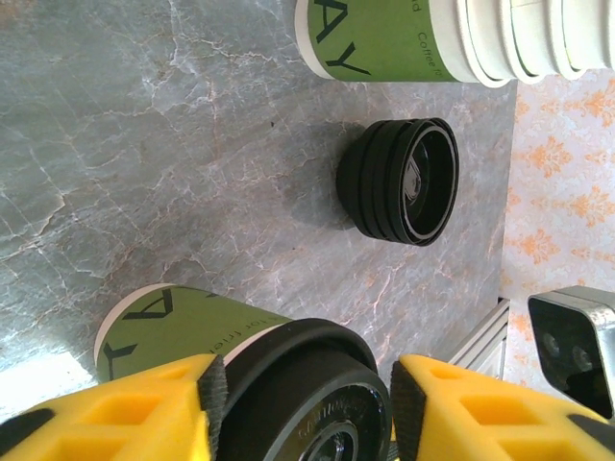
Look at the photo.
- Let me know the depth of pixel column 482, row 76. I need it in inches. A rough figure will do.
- around 7 in
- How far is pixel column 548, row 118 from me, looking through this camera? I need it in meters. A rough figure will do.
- around 0.55 m
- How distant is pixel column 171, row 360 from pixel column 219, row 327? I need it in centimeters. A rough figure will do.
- around 2 cm
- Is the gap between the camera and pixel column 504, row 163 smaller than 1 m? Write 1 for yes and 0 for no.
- 1
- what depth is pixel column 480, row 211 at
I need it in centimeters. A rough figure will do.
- around 49 cm
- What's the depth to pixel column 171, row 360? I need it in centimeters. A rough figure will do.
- around 13 cm
